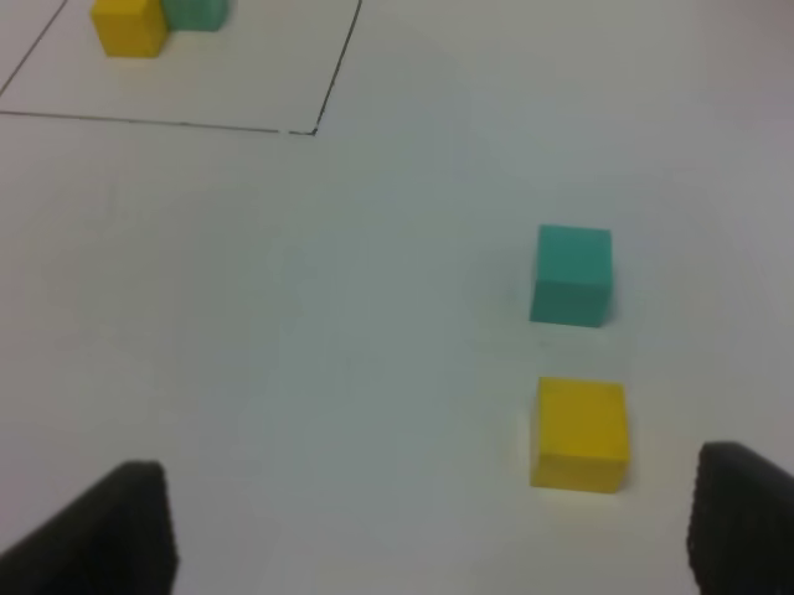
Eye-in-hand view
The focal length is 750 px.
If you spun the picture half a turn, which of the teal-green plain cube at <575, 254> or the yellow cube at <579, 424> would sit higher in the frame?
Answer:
The yellow cube.
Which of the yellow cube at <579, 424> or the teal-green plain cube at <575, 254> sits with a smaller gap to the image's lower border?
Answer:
The yellow cube.
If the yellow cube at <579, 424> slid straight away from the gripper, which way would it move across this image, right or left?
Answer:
Right.
